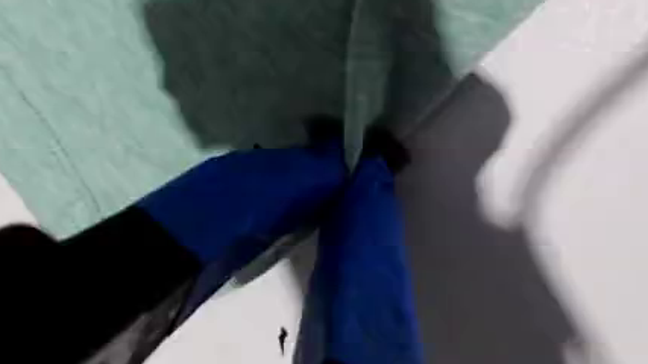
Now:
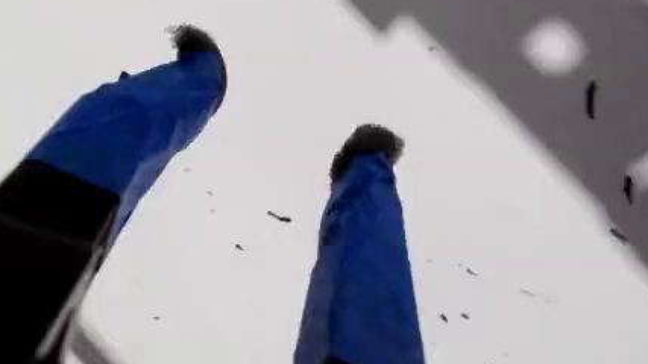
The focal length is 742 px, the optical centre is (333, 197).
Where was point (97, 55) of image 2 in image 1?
out of view
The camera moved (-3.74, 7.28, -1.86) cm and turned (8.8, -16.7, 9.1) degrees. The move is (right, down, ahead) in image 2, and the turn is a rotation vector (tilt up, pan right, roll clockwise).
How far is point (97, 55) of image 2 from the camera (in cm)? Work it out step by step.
In image 1: out of view, so can't triangulate
Estimated depth ≈ 30.6 cm
